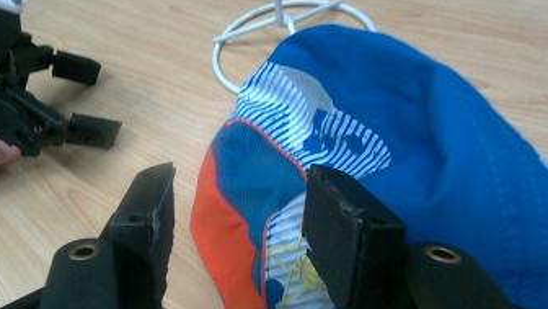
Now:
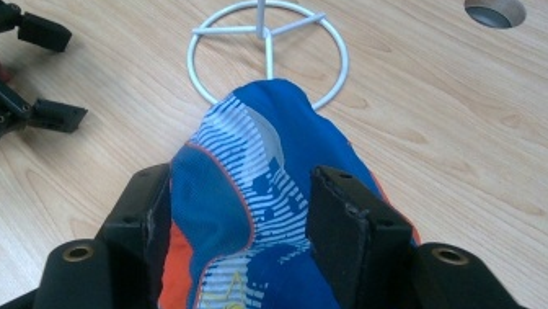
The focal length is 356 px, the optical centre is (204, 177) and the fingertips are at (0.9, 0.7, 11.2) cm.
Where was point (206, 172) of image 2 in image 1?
[250, 143]
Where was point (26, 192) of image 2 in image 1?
[70, 210]
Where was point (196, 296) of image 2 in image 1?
[262, 255]
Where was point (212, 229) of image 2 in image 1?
[267, 194]
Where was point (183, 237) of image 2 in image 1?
[236, 213]
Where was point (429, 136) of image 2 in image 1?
[492, 79]
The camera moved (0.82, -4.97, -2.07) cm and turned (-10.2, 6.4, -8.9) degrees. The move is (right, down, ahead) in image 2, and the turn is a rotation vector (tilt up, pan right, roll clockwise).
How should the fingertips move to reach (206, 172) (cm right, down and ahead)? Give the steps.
Match in image 1: (250, 143)
Lens distortion: small
With the camera's turn undone = (250, 143) rotated by (10.2, -6.4, 8.9) degrees = (221, 83)
Parallax in y = 83 - 172 = -89 px
Pixels from centre = 83 - 177 = -94 px
Depth = (focal length · move down - pixels from centre · move ahead) / parallax = (356 · (-4.97) - (-94) · (-2.07)) / (-89) = (-1769.32 - 194.58) / (-89) = -1963.9 / (-89) = 22.1 cm
Right of the camera = (x - centre x) · depth / focal length = (206 - 204) · 22.1 / 356 = 0.1 cm
Down from the camera = (y - centre y) · depth / focal length = (172 - 177) · 22.1 / 356 = -0.3 cm
From the fingertips = (right, down, depth) - fingertips = (0.1, -0.3, 22.1) - (0.9, 0.7, 11.2) = (-0.8, -1.0, 10.9) cm
If I closed now, would that point be between the fingertips? no
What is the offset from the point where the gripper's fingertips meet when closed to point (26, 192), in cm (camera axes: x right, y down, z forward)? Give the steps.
Match in image 1: (70, 210)
Lens distortion: small
With the camera's turn undone = (70, 210) rotated by (10.2, -6.4, 8.9) degrees = (23, 121)
Parallax in y = 121 - 192 = -71 px
Pixels from centre = 121 - 177 = -56 px
Depth = (focal length · move down - pixels from centre · move ahead) / parallax = (356 · (-4.97) - (-56) · (-2.07)) / (-71) = (-1769.32 - 115.92) / (-71) = -1885.24 / (-71) = 26.6 cm
Right of the camera = (x - centre x) · depth / focal length = (26 - 204) · 26.6 / 356 = -13.3 cm
Down from the camera = (y - centre y) · depth / focal length = (192 - 177) · 26.6 / 356 = 1.1 cm
From the fingertips = (right, down, depth) - fingertips = (-13.3, 1.1, 26.6) - (0.9, 0.7, 11.2) = (-14.2, 0.4, 15.4) cm
If I closed now, would that point be between the fingertips? no
